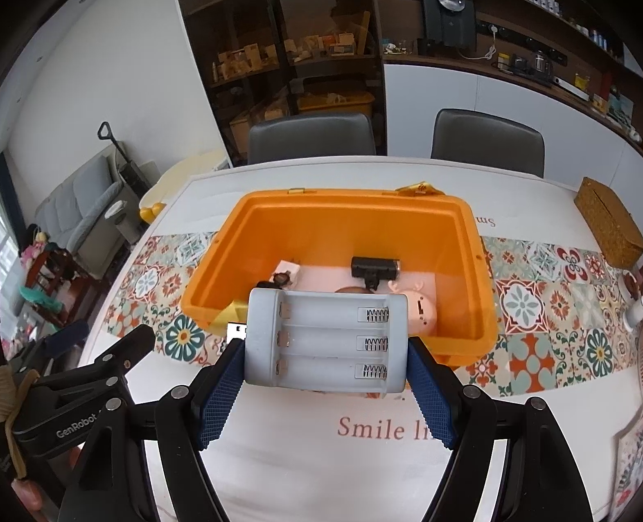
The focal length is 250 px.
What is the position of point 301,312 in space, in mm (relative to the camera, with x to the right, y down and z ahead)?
(-9, 24, 116)

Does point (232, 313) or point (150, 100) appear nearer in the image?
point (232, 313)

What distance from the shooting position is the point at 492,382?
0.815ft

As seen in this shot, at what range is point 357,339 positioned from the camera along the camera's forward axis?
110 mm

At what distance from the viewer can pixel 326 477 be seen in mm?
214

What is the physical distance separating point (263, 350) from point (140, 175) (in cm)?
217.1

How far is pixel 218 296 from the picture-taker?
26.9cm

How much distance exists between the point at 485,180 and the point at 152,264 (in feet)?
2.77

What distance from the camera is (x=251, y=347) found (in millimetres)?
107

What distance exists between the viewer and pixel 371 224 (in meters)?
0.32

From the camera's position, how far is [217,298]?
0.27m

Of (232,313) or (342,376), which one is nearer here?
(342,376)

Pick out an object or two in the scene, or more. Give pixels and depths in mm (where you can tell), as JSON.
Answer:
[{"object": "white battery charger", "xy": [326, 341], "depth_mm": 110}, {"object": "open orange bin", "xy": [354, 214], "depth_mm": 310}, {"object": "woven box", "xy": [612, 223]}, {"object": "white cup", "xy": [637, 315]}]

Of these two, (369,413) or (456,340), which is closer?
(456,340)

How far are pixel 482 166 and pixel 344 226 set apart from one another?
1.743ft

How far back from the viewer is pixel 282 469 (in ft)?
0.74

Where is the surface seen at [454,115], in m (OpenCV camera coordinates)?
(0.363, -0.408, 0.541)

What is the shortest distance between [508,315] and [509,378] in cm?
10.0
